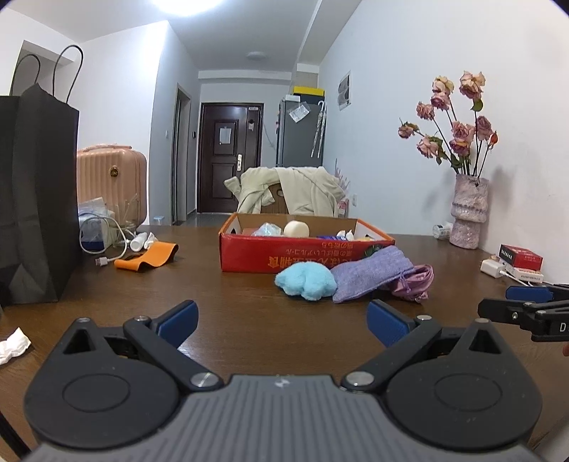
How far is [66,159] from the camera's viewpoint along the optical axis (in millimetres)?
371

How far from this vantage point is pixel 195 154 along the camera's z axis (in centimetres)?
448.4

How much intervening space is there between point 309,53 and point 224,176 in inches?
105.94

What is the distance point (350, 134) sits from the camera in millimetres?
2185

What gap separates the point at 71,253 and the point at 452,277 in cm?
79.1

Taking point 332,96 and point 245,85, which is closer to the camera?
point 332,96

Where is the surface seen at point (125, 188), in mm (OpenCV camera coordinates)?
(-404, -123, 585)

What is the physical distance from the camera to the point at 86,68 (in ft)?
6.823

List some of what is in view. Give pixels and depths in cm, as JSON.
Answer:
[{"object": "red box", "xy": [249, 254], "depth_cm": 46.7}, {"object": "purple pouch", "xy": [370, 275], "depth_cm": 39.1}, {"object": "blue plush toy", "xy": [306, 283], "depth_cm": 38.9}]

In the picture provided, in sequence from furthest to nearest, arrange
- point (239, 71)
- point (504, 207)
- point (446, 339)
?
point (239, 71)
point (504, 207)
point (446, 339)

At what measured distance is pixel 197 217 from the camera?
175.07 inches

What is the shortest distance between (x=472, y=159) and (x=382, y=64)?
1.148 m

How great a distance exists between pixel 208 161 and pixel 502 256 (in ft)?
15.798

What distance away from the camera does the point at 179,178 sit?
13.031 feet

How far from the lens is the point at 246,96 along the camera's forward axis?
4409 millimetres

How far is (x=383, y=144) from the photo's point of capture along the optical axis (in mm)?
1551

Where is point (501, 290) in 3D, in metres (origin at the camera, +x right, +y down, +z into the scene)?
(0.465, 0.114, 0.414)
